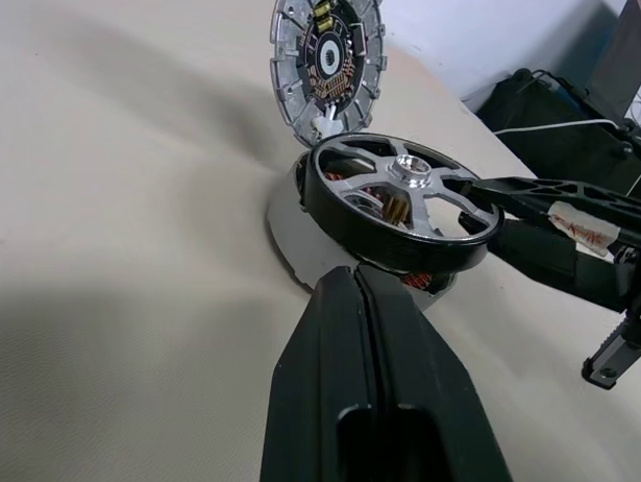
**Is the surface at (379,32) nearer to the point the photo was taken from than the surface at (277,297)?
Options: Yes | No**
No

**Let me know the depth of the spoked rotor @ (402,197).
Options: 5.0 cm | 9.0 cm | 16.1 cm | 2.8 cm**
16.1 cm

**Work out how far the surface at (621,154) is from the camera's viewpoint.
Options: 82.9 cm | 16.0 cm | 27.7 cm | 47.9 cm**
82.9 cm

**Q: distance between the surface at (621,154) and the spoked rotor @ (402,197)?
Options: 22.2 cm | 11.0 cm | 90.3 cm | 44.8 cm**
90.3 cm

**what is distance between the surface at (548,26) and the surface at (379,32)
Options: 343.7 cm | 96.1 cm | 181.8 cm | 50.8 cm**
96.1 cm

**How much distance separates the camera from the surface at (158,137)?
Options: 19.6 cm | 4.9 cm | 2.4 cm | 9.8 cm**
19.6 cm

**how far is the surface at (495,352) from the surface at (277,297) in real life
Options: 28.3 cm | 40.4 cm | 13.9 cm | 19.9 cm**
13.9 cm

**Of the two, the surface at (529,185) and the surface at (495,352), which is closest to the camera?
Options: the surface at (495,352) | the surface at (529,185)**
the surface at (529,185)

